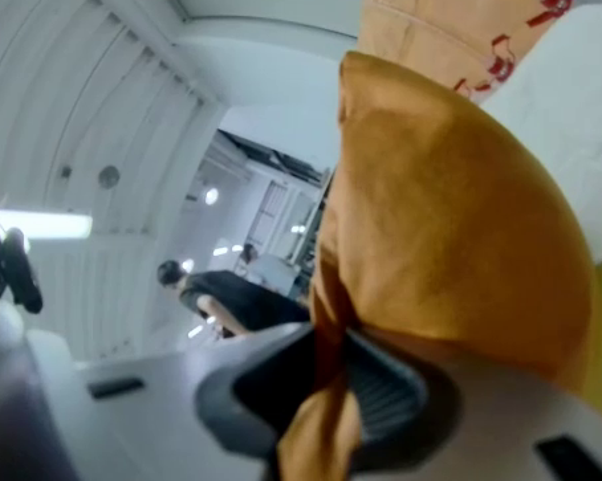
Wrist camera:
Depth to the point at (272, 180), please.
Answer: 6.46 m.
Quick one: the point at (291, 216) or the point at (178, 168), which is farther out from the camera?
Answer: The point at (291, 216).
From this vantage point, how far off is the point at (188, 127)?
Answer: 2.19 m.
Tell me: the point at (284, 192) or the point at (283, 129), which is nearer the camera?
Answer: The point at (283, 129).
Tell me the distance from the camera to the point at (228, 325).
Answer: 1.00 m.
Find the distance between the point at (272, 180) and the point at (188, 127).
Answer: 4.34 m.
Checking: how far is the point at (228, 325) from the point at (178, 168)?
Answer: 2.16 m.
